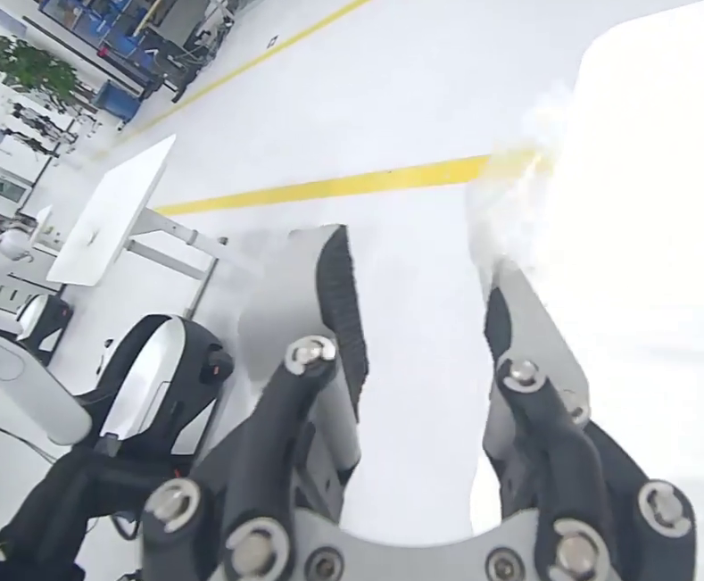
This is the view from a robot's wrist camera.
> How far from the camera would you say point <464, 354> is?
113 centimetres.
> Relative to the camera, is point <337, 37> farther off than point <434, 336>? Return a boolean.
True
> What's the depth to point <360, 109>?
200 centimetres.
